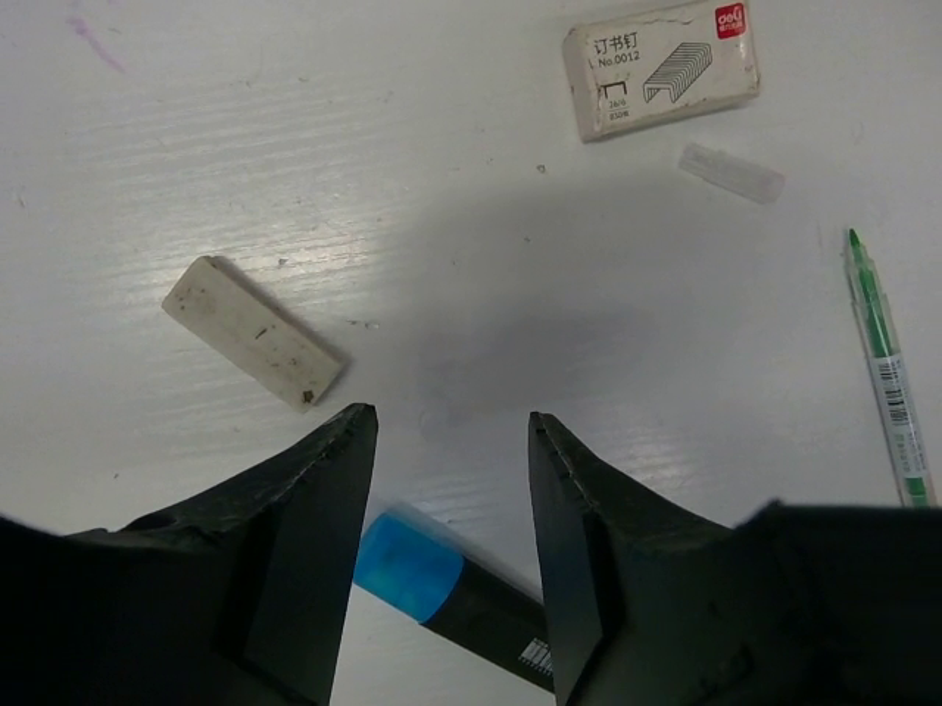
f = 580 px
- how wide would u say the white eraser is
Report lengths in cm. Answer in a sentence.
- A grasp on the white eraser requires a jaw opening of about 2.2 centimetres.
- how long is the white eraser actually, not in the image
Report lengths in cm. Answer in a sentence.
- The longest visible dimension of the white eraser is 5.5 centimetres.
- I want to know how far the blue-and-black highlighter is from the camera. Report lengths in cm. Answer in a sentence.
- The distance from the camera to the blue-and-black highlighter is 18.9 centimetres.
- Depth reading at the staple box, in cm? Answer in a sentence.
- The range from the camera to the staple box is 16.9 centimetres.
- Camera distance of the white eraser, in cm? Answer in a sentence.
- Measured from the camera, the white eraser is 17.5 centimetres away.
